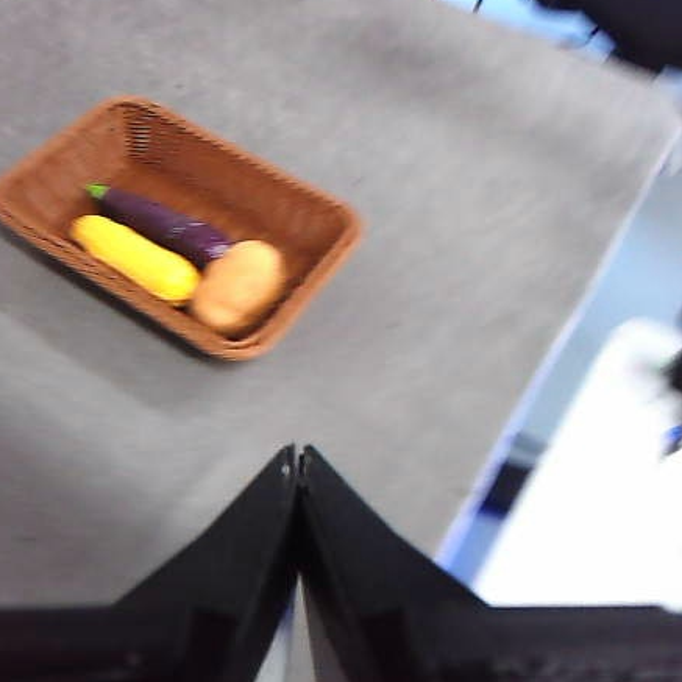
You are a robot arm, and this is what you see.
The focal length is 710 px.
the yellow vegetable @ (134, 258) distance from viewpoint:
60.1 cm
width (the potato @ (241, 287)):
6.0 cm
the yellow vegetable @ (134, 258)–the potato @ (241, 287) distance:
9.8 cm
